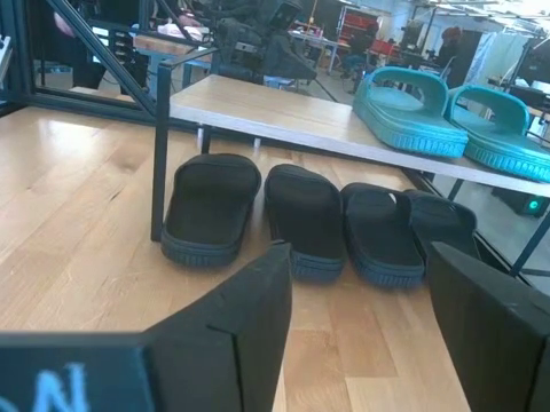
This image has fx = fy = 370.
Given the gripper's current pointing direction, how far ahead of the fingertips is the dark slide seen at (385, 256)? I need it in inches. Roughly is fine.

11 in.

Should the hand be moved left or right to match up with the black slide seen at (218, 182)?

Left.

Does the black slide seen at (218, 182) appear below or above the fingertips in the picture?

Above.

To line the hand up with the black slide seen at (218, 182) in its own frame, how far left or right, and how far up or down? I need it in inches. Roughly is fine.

Left 5 in, then down 3 in.

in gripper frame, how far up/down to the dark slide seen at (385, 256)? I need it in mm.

Down 142 mm.

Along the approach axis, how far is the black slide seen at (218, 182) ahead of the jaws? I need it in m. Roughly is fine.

0.35 m.

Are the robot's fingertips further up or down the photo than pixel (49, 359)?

Up.

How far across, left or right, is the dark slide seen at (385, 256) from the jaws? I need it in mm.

Right 62 mm.

